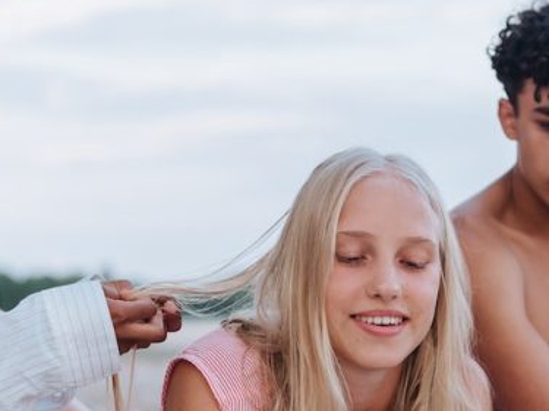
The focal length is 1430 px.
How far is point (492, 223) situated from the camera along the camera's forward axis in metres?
4.60

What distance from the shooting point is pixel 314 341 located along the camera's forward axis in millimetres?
3393

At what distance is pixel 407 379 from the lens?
3630mm

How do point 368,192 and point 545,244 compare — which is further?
point 545,244

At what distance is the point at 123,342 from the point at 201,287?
1.01 ft

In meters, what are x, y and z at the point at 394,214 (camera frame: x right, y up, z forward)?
(0.29, -0.02, 3.43)

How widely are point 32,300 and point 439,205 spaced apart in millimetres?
1015

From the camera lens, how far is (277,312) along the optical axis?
3.55 metres

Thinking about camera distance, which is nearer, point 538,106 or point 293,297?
point 293,297

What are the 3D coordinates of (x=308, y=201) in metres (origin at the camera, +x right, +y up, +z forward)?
(0.08, 0.01, 3.49)

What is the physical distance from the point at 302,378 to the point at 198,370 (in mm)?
248

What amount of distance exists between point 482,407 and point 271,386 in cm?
64

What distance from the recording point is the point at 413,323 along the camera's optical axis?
3.42 metres

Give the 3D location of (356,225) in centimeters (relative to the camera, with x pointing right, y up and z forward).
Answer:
(20, -5, 341)

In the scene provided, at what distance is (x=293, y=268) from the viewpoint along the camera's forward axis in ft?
11.3

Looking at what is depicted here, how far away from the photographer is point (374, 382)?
3.54m

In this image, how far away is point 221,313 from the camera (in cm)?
376

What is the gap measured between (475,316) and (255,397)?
3.56 feet

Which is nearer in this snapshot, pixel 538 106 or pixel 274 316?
pixel 274 316

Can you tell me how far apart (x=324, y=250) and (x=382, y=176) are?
0.83ft

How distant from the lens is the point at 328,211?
134 inches
